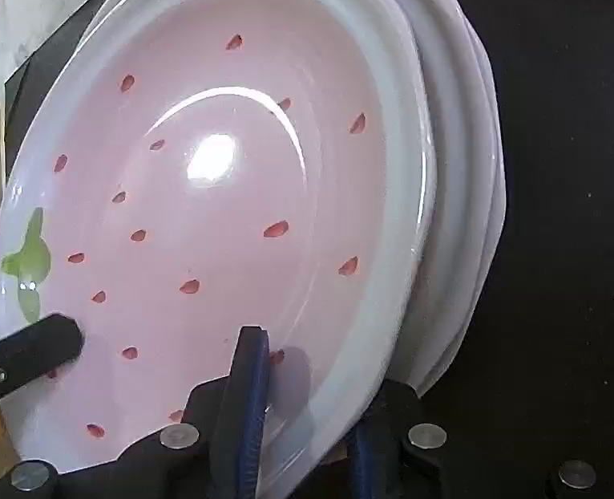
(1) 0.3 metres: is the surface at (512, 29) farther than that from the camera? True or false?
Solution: false
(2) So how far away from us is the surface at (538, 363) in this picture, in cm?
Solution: 13.1 centimetres
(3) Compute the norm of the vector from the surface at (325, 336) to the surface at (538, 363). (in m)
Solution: 0.064 metres
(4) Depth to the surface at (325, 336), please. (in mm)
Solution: 125 millimetres
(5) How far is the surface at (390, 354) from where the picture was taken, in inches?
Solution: 3.7 inches
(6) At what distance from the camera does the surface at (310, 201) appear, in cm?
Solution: 13.8 centimetres
